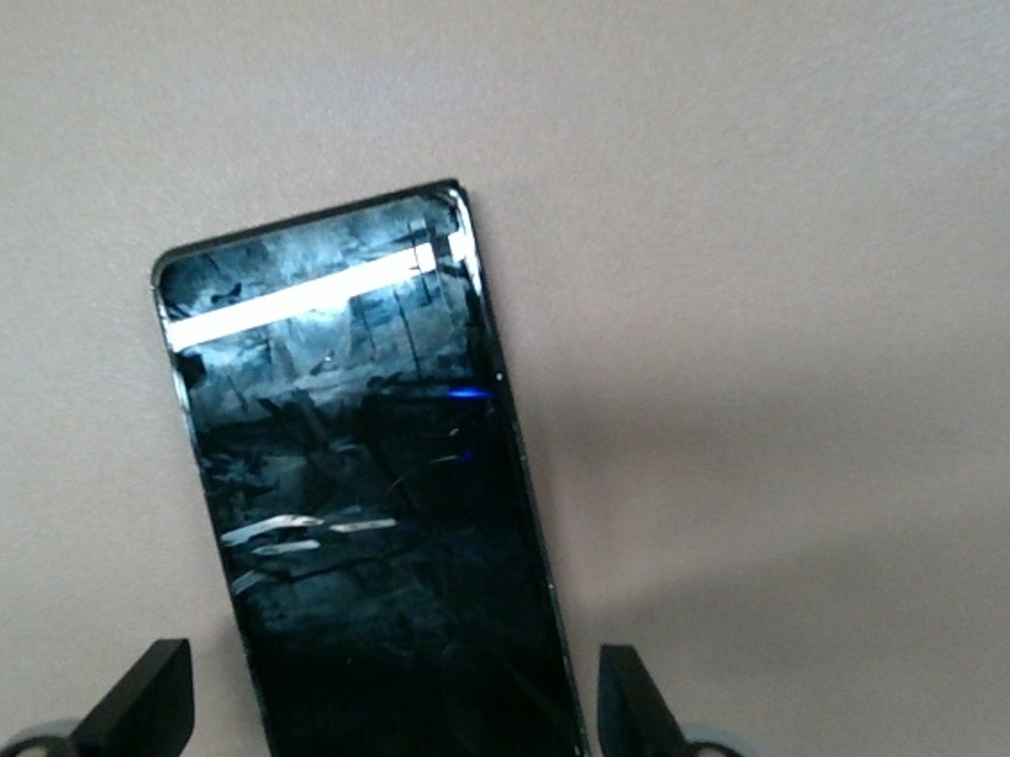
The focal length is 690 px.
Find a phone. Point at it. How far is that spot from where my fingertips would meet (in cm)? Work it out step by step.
Where the fingertips would meet: at (401, 661), depth ≈ 16.4 cm
Phone: at (332, 336), depth ≈ 14.4 cm
Ahead = object depth - fingertip depth = 14.4 - 16.4 = -2.0 cm
Right of the fingertips ≈ -1.3 cm
Down from the fingertips ≈ -7.5 cm
Total distance = sqrt(ahead^2 + right^2 + down^2) = sqrt((-2.0)^2 + (-1.3)^2 + (-7.5)^2) = 7.9 cm
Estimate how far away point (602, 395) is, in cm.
15.9
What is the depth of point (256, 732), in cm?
17.0
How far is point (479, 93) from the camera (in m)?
0.153
